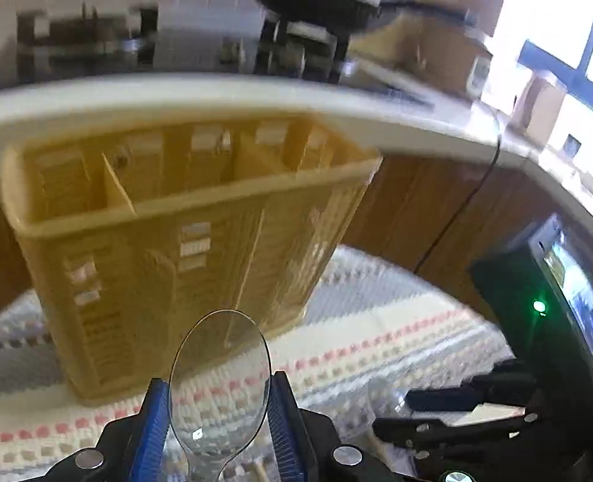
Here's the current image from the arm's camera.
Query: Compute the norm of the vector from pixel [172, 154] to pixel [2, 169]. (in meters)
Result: 0.094
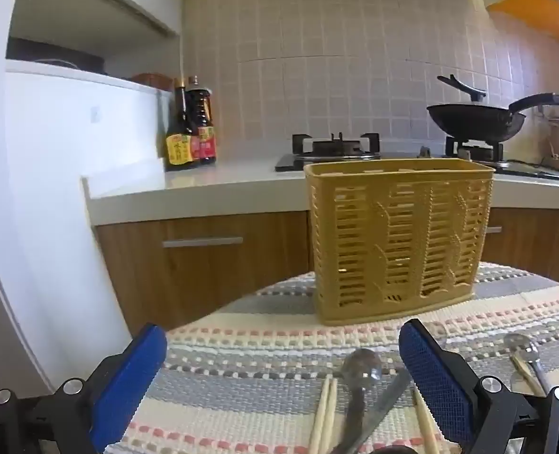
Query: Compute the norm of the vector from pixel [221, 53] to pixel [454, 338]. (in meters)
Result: 1.037
